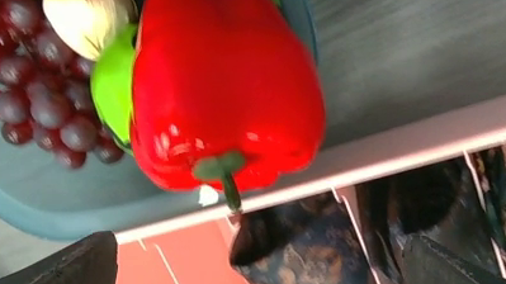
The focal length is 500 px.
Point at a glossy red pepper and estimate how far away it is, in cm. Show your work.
Location: (227, 89)
Edges: (133, 86), (321, 92)
Size in pixels = √((321 - 133)² + (92 - 86)²) = 188 px
Actual size ≈ 6.6 cm
Distance = focal length × actual size / size in pixels = 500 × 6.6 / 188 = 17.6 cm
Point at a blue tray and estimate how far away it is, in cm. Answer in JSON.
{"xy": [55, 203], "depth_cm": 30.9}
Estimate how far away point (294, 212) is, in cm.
25.5
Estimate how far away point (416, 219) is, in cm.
22.1
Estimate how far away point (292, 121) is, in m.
0.170
